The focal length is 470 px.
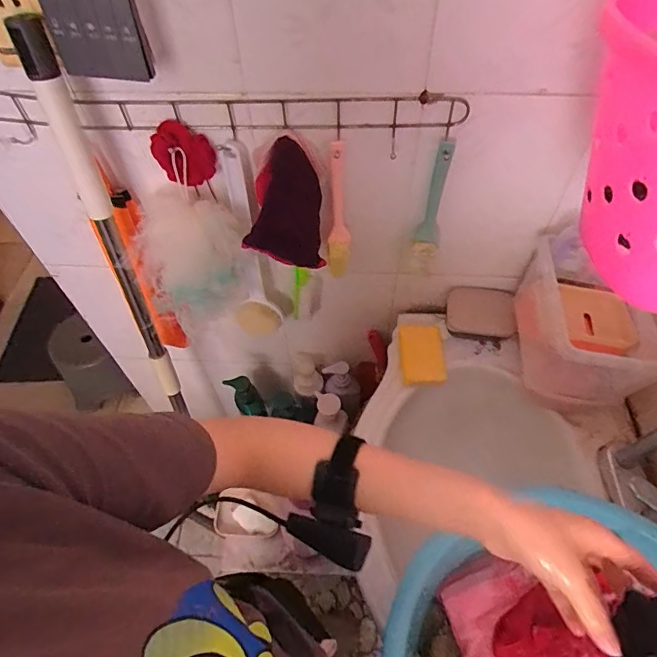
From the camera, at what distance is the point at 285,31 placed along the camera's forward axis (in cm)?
45.6

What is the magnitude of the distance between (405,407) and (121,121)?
58.3cm

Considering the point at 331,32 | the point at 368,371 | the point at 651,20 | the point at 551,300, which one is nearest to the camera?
the point at 651,20

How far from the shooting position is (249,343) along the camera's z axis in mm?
936

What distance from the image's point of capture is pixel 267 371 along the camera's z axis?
1.028m

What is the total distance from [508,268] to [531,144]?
0.706 ft

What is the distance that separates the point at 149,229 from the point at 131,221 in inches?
1.39

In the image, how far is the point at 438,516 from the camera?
1.200ft

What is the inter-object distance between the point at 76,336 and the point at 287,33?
1277mm

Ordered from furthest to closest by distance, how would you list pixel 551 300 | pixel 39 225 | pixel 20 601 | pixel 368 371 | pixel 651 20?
pixel 368 371
pixel 39 225
pixel 551 300
pixel 651 20
pixel 20 601

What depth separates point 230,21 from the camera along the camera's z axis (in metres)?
0.471

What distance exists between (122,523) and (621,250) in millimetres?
385

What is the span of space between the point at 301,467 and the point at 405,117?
396 mm

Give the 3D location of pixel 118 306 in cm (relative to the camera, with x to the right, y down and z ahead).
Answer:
(-39.7, -4.2, 88.2)

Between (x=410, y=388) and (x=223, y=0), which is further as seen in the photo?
(x=410, y=388)

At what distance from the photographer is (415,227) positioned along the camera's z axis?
0.661m

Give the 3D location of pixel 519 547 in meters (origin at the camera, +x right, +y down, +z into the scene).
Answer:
(0.138, 0.159, 0.339)

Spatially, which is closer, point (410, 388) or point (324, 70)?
point (324, 70)

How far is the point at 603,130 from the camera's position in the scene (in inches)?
13.08

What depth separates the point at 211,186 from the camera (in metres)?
0.605

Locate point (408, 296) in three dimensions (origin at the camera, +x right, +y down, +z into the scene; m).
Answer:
(0.137, -0.055, 0.803)

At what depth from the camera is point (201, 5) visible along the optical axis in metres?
0.471

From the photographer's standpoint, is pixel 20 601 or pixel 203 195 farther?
pixel 203 195
